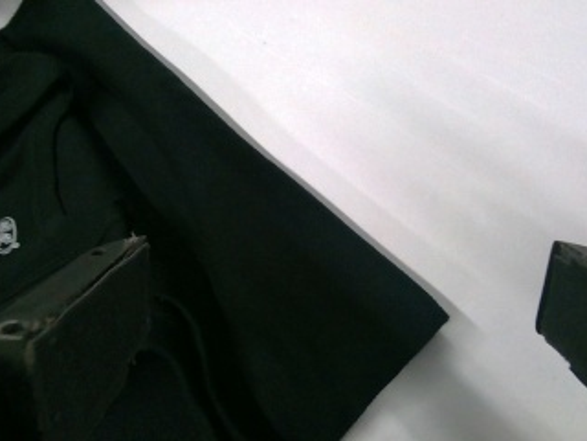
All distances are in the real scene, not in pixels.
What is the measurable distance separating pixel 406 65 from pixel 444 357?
0.447ft

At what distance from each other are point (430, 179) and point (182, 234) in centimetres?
11.1

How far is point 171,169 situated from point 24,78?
104 mm

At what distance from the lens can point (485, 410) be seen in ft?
0.423

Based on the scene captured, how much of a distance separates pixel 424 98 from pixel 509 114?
0.037 metres

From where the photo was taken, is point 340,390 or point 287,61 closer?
point 340,390

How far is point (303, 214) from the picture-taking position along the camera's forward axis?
6.70 inches

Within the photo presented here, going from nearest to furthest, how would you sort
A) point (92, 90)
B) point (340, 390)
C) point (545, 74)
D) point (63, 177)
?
point (340, 390), point (545, 74), point (63, 177), point (92, 90)

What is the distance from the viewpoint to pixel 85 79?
0.246 meters

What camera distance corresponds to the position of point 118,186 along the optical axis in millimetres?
199

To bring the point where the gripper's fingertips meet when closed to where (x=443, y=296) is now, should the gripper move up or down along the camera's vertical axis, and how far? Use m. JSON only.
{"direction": "down", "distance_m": 0.022}

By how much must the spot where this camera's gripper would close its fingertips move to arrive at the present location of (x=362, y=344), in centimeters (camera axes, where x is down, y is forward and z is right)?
(3.8, 3.1, 1.3)

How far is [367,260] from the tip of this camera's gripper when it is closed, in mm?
46

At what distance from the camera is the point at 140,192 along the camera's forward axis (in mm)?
200

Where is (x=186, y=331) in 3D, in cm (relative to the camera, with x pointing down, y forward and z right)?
(4.0, 14.3, -3.8)

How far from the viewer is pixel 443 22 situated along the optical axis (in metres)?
0.198

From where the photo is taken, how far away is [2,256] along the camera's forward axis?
201 mm

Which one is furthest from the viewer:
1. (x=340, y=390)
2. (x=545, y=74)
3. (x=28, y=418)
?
(x=545, y=74)

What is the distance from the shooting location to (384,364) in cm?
13.9

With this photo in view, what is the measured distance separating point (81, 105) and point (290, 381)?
19.6 centimetres

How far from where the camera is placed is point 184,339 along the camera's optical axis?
14.1 cm

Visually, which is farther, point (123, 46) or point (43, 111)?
point (123, 46)

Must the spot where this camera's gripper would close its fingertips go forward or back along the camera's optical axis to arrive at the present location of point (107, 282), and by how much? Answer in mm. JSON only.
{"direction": "back", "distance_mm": 39}

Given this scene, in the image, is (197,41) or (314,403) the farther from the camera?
(197,41)

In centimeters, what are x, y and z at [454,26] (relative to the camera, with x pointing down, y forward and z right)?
(-9.6, 19.5, 8.0)

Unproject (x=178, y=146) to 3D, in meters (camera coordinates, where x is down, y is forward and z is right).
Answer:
(-0.037, 0.201, -0.057)

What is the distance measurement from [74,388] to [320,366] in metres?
0.096
